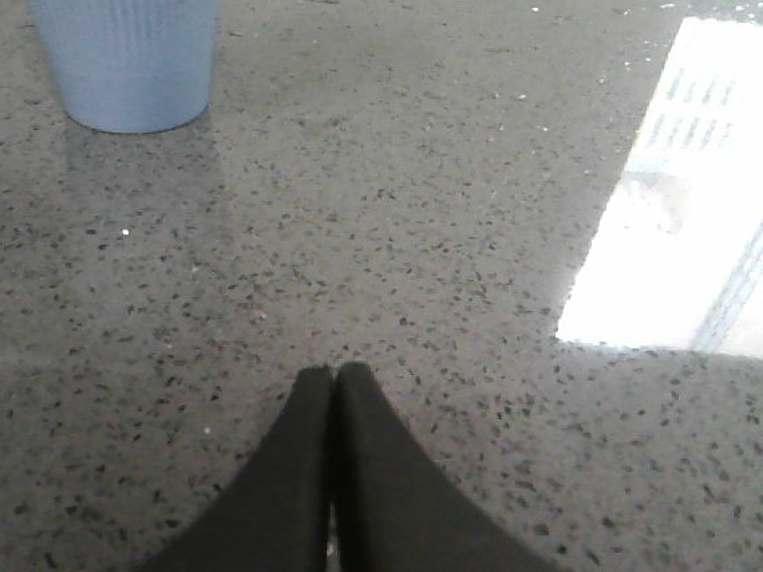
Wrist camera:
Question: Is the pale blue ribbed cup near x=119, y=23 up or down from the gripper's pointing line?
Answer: Up

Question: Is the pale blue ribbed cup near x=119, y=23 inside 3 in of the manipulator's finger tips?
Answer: No

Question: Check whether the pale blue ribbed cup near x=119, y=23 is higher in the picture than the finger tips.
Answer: Yes

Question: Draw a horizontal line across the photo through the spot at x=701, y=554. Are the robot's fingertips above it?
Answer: Yes

